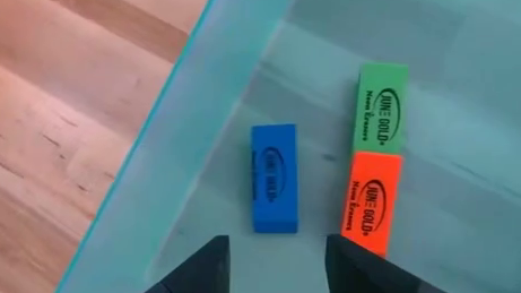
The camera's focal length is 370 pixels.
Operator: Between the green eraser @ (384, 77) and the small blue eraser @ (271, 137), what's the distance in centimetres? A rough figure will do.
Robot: The distance separating the green eraser @ (384, 77) and the small blue eraser @ (271, 137) is roughly 6 cm.
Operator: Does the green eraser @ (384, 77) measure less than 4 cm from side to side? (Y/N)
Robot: Y
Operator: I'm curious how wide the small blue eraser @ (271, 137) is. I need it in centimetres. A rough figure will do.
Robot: For the small blue eraser @ (271, 137), the width is 2 cm.
